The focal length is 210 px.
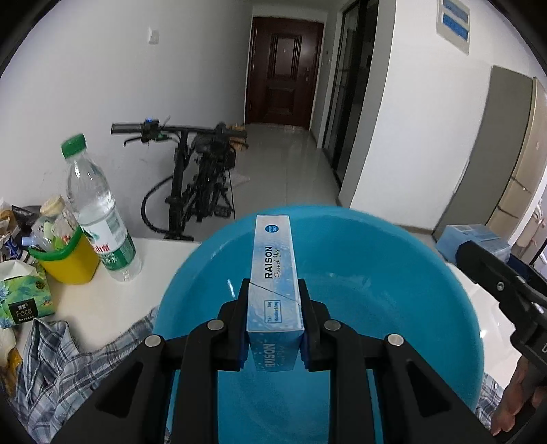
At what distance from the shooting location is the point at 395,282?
0.259m

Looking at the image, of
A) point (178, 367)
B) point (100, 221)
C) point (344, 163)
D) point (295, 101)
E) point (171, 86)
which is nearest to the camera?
point (178, 367)

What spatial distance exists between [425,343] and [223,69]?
2563 millimetres

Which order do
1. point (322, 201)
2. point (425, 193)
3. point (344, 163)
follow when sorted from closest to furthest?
1. point (425, 193)
2. point (322, 201)
3. point (344, 163)

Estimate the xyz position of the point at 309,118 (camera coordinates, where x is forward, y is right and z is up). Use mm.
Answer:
(3437, 657, 2078)

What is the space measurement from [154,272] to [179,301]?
6.69 inches

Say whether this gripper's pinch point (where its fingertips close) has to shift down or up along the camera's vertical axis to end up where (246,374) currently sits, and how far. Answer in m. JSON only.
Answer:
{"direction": "down", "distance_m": 0.125}

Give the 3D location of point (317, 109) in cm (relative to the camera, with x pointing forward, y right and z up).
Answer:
(295.1, 71.7, 196.2)

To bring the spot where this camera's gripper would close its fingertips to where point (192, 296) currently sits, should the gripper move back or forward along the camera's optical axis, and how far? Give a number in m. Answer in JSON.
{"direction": "forward", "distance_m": 0.040}

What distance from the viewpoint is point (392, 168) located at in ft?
4.166

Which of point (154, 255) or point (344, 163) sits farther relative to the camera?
point (344, 163)

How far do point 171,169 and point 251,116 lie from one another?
2.880m

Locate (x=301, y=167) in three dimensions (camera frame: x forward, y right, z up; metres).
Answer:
(2.326, 0.320, 0.731)

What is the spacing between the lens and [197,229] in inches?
55.53

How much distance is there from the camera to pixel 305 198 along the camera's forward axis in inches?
72.96

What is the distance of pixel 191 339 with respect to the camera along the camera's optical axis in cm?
6.8

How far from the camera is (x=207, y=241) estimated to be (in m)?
0.214

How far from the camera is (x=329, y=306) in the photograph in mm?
267

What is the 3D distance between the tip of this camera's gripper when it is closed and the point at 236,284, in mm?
119

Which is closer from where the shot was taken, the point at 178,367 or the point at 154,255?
the point at 178,367

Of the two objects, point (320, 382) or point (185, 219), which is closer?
point (320, 382)

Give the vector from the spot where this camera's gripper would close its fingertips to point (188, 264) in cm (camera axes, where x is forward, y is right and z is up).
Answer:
(5.6, -8.1, 0.2)

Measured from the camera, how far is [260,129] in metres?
3.344

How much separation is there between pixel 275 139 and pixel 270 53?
66.95 inches

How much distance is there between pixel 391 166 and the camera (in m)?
1.259

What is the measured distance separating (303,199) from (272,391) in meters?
1.738

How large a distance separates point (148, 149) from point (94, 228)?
3.076 feet
